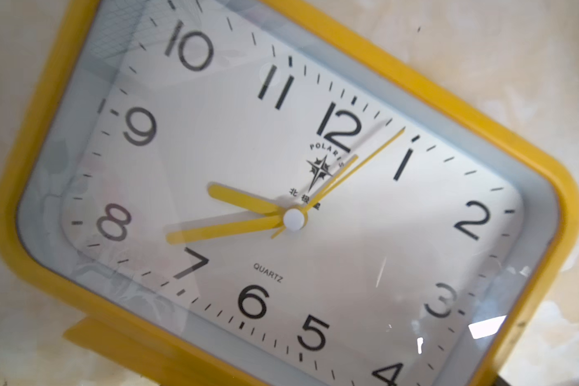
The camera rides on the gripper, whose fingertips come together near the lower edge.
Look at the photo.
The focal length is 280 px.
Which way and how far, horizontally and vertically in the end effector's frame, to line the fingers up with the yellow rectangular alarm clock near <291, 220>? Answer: left: 0.012 metres and up: 0.050 metres
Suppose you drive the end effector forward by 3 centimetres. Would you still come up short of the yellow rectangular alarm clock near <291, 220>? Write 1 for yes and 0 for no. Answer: 0
